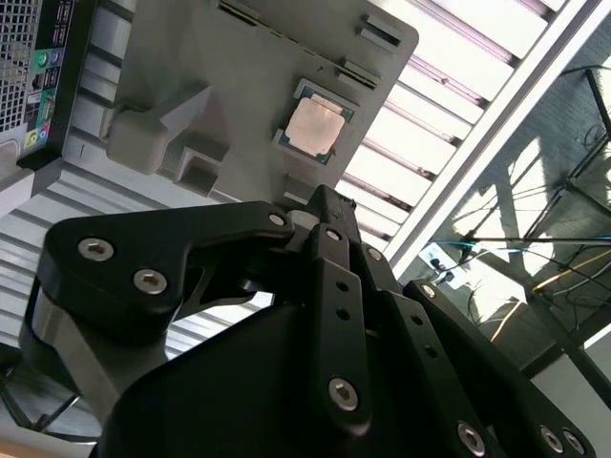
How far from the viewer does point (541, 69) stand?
322 millimetres

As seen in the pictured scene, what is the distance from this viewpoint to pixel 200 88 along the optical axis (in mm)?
320

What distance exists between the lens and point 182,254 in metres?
0.085

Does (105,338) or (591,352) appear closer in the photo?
(105,338)

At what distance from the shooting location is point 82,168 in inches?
14.83

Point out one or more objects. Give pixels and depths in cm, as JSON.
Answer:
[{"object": "cpu", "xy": [316, 128], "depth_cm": 33.1}]

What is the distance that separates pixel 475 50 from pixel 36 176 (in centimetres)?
39.2

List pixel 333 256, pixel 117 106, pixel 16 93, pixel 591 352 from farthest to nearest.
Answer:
pixel 591 352, pixel 117 106, pixel 16 93, pixel 333 256

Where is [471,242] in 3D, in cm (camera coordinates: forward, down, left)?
(132.0, 5.8, -58.5)

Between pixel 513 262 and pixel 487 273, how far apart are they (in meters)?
0.096

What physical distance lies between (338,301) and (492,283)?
1.523 metres

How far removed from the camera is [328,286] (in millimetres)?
92

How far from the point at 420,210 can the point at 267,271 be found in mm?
310

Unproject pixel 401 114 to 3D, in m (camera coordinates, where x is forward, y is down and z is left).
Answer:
(0.345, -0.102, -0.089)

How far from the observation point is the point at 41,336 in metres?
0.077

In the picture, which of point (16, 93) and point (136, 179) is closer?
point (16, 93)

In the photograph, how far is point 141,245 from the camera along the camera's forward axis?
0.267 feet

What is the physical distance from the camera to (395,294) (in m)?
0.106
